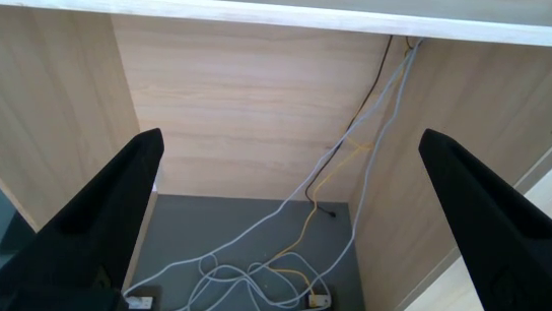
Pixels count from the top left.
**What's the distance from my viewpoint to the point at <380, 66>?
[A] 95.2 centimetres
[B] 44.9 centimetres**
[A] 95.2 centimetres

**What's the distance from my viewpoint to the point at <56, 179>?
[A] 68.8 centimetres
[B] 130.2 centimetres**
[A] 68.8 centimetres

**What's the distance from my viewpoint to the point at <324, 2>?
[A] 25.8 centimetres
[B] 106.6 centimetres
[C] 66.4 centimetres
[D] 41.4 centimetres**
[A] 25.8 centimetres

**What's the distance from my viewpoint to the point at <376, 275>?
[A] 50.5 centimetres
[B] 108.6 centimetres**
[B] 108.6 centimetres

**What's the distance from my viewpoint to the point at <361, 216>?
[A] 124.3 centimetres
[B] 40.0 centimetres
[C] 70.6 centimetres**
[A] 124.3 centimetres

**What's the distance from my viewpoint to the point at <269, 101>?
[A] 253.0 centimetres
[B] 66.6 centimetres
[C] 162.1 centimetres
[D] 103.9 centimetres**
[D] 103.9 centimetres

